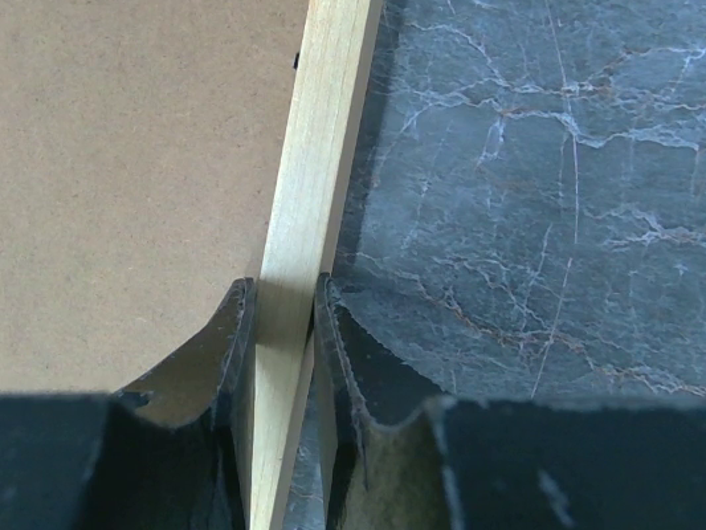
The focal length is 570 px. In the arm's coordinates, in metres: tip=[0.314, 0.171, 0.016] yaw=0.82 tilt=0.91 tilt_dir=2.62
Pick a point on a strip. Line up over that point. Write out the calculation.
Strip: at (331, 80)
Going straight down, the gripper lands at: (287, 291)
Error right in the picture: about 0.012 m
Error up in the picture: about 0.053 m
Picture right, in the arm's axes = (cos(yaw), sin(yaw)) = (cos(0.82), sin(0.82)) = (0.682, 0.731)
Picture up, in the arm's axes = (-sin(yaw), cos(yaw)) = (-0.731, 0.682)
Move = error right * picture right + error up * picture up = 0.012 * (0.682, 0.731) + 0.053 * (-0.731, 0.682) = (-0.031, 0.045) m
Goal = tip + move = (0.314, 0.171) + (-0.031, 0.045) = (0.283, 0.216) m
Distance to move = sqrt((-0.031)^2 + 0.045^2) = 0.055 m
Already lined up (within 0.02 m)? 0.055 >= 0.02, so no
